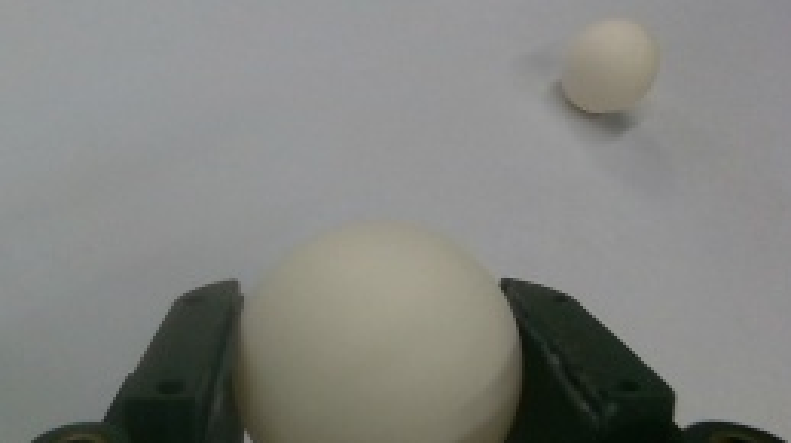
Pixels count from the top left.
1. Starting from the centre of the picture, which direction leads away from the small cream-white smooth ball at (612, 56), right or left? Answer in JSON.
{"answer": "left"}
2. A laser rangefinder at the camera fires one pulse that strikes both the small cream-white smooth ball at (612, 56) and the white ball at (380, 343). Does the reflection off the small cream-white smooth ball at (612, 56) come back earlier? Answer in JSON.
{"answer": "no"}
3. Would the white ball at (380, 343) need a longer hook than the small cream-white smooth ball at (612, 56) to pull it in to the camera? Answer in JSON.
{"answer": "no"}
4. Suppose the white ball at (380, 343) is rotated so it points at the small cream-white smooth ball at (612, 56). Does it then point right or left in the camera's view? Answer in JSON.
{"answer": "right"}
